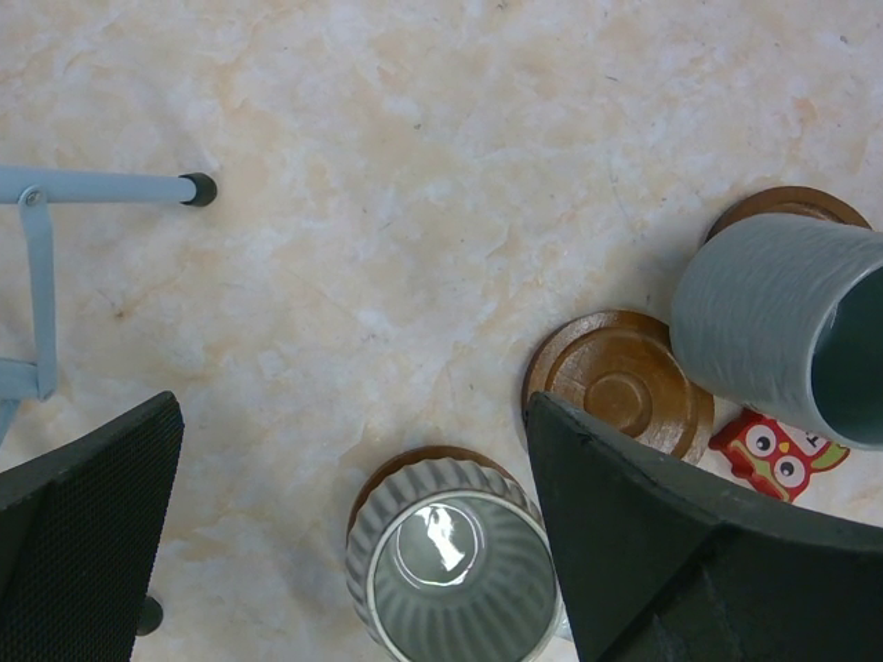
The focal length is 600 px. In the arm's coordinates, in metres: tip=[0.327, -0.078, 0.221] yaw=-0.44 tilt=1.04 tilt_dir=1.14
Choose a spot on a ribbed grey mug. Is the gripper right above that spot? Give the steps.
Ribbed grey mug: pixel (800, 299)
Spot straight below the gripper: (357, 422)
Offset right in the image ≈ 0.185 m
Offset up in the image ≈ 0.048 m
Image right, in the arm's axes = (cos(yaw), sin(yaw)) = (cos(-0.44), sin(-0.44)) = (0.905, -0.426)
Image up, in the arm's axes = (-sin(yaw), cos(yaw)) = (0.426, 0.905)
Move = offset right · image right + offset up · image up = 0.185 · (0.905, -0.426) + 0.048 · (0.426, 0.905) = (0.188, -0.035) m
Goal = tip + move = (0.327, -0.078) + (0.188, -0.035) = (0.515, -0.113) m
Distance to move = √(0.188² + (-0.035)²) = 0.191 m
Lined up (within 0.02 m)? 0.191 ≥ 0.02, so no
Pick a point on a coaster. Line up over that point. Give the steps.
Coaster: pixel (604, 366)
Spot straight below the gripper: (357, 422)
Offset right in the image ≈ 0.145 m
Offset up in the image ≈ 0.033 m
Image right, in the arm's axes = (cos(yaw), sin(yaw)) = (cos(-0.44), sin(-0.44)) = (0.905, -0.426)
Image up, in the arm's axes = (-sin(yaw), cos(yaw)) = (0.426, 0.905)
Move = offset right · image right + offset up · image up = 0.145 · (0.905, -0.426) + 0.033 · (0.426, 0.905) = (0.145, -0.032) m
Goal = tip + move = (0.327, -0.078) + (0.145, -0.032) = (0.472, -0.110) m
Distance to move = √(0.145² + (-0.032)²) = 0.148 m
Already lined up (within 0.02 m)? 0.148 ≥ 0.02, so no
